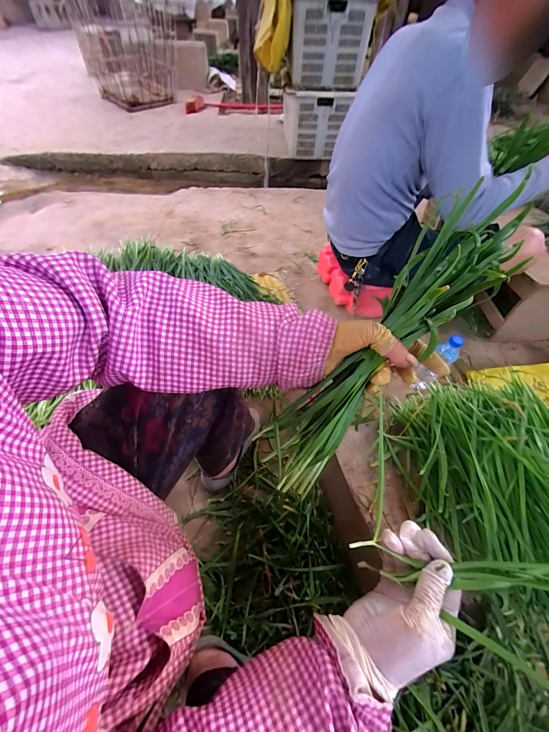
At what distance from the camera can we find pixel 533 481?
1.383 ft

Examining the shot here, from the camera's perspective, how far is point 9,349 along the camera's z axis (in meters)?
0.20

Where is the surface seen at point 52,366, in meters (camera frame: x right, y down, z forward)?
(-0.184, 0.001, 0.235)

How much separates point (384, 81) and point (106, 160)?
5.964 ft

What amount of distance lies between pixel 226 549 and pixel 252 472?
0.558ft

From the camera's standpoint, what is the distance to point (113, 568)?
10.80 inches

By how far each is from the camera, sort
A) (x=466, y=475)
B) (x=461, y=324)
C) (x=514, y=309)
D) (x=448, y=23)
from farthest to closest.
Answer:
(x=461, y=324) → (x=514, y=309) → (x=448, y=23) → (x=466, y=475)

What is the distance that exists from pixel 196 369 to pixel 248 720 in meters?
0.29

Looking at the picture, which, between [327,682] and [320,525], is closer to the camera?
[327,682]

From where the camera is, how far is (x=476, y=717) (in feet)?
1.47

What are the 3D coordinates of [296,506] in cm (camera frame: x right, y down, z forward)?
(5.1, 31.6, 63.2)

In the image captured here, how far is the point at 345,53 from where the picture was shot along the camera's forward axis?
1.51 m

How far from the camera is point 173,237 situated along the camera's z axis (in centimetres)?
136.1

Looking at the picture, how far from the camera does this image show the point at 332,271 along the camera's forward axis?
1093mm

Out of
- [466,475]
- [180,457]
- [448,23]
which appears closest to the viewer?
[180,457]

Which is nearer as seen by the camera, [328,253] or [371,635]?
[371,635]

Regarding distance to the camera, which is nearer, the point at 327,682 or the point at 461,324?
the point at 327,682

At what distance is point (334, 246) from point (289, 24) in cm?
169.3

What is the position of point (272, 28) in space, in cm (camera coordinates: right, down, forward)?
(-0.9, -185.2, 154.5)

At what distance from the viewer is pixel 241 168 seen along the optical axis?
6.360 feet

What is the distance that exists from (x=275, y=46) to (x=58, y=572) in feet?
7.87

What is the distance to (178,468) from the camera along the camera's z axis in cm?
39.5

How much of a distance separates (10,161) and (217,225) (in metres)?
1.43
